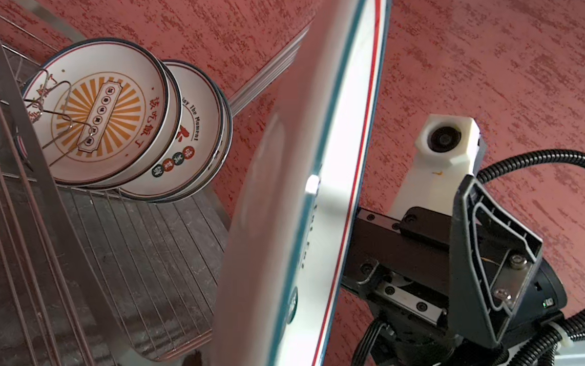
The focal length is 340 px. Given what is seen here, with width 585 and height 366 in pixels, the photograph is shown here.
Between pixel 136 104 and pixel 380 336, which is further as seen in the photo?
pixel 136 104

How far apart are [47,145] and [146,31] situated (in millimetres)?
380

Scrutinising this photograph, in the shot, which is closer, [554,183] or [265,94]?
[554,183]

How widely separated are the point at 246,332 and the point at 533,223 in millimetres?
840

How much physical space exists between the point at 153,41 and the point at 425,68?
61.6cm

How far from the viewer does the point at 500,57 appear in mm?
849

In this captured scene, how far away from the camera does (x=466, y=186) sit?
0.575 feet

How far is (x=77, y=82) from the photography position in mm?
364

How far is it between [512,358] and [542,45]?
2.423 feet

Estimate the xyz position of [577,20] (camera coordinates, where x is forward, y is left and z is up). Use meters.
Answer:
(0.829, -0.545, 0.303)

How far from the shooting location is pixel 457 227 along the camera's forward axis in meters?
0.18

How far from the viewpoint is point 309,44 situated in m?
0.08

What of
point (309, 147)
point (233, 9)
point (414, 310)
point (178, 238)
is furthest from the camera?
point (233, 9)

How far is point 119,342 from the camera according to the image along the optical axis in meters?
0.18

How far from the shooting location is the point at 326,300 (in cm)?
20.4

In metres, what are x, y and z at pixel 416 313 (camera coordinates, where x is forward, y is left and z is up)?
(0.234, -0.071, -0.074)

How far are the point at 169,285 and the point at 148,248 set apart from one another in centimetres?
5.7

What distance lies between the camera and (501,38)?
0.85 m

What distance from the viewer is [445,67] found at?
87.3cm

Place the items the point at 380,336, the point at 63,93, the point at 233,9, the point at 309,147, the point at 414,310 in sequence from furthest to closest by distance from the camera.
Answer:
the point at 233,9, the point at 63,93, the point at 380,336, the point at 414,310, the point at 309,147

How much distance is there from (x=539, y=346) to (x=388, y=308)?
0.401 feet

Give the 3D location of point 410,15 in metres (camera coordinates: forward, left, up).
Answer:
(0.917, -0.270, 0.380)

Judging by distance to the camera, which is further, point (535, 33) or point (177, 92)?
point (535, 33)
